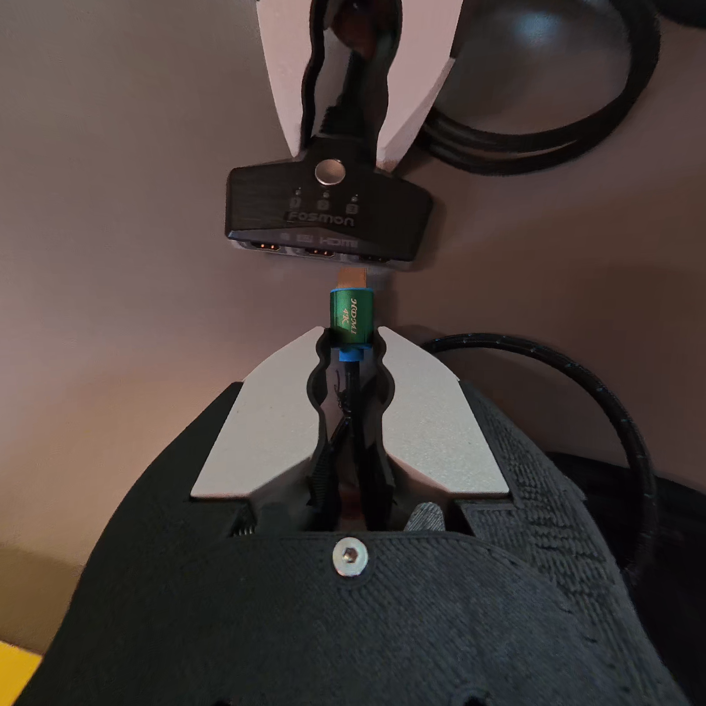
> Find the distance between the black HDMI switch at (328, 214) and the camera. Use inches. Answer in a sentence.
Seen from the camera, the black HDMI switch at (328, 214) lies at a depth of 5.3 inches.
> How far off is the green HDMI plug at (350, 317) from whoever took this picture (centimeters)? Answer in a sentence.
Relative to the camera, the green HDMI plug at (350, 317) sits at a depth of 13.0 centimeters.
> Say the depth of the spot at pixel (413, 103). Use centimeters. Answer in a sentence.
The z-distance from the camera to the spot at pixel (413, 103) is 12.9 centimeters.
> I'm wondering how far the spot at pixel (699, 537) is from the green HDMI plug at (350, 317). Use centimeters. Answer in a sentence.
A straight line from the green HDMI plug at (350, 317) to the spot at pixel (699, 537) would be 15.5 centimeters long.
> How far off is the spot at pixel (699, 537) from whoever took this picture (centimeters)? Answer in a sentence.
In this image, the depth of the spot at pixel (699, 537) is roughly 10.9 centimeters.
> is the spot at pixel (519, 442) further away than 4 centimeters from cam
yes
